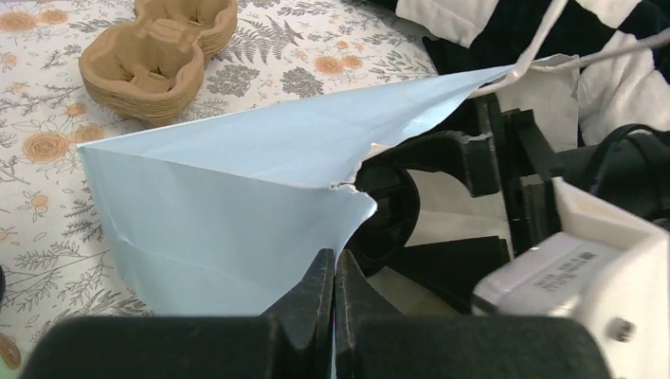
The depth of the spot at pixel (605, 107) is 51 centimetres.
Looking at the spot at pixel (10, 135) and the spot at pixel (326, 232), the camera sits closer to the spot at pixel (326, 232).
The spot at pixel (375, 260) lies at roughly 27 centimetres from the camera.
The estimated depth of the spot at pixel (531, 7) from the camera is 53 centimetres.
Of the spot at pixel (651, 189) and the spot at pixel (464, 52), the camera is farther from the spot at pixel (464, 52).
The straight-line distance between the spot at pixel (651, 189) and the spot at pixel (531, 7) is 47 centimetres.
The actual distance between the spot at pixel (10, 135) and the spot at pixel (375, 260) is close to 40 centimetres.
